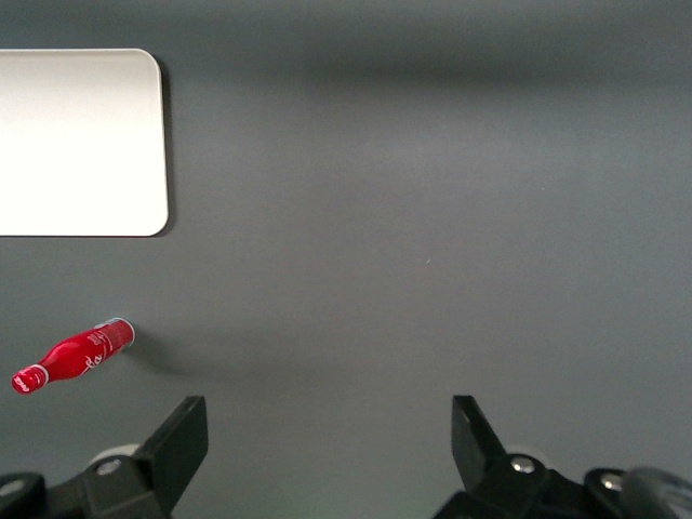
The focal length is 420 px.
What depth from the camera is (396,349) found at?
2.119ft

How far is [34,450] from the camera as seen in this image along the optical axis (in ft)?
2.251

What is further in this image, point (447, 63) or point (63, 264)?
point (63, 264)

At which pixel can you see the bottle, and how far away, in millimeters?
[74, 355], 532 millimeters

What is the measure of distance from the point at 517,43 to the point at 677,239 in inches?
14.70

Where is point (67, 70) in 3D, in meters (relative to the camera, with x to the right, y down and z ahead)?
(-0.414, -0.276, 0.601)

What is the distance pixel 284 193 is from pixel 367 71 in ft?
0.689

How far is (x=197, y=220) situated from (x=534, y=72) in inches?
21.11

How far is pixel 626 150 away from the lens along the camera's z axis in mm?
599

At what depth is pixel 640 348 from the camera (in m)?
0.636

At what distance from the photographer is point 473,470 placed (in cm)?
11.0

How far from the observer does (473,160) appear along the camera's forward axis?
60.6cm

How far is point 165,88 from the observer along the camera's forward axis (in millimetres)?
603

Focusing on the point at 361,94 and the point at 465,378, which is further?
the point at 465,378

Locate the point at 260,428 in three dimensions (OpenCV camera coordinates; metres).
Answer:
(-0.147, 0.272, 0.669)

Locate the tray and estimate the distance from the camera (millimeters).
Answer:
(81, 141), 614 millimeters

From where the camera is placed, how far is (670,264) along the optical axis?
61.8 cm

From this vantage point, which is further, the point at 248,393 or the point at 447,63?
the point at 248,393

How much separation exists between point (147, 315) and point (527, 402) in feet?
2.007
